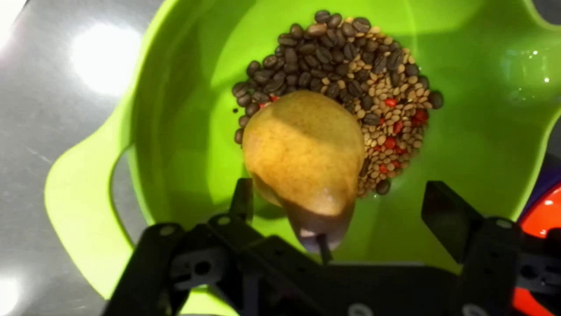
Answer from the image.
**Question:** Work out how far the lime-green bowl at (175,110) is from the yellow-brown pear at (304,145). (Unit: m)
**Answer:** Approximately 0.070 meters.

**Question:** Width across the yellow-brown pear at (304,145), please. (Unit: m)
**Answer:** Approximately 0.061 meters.

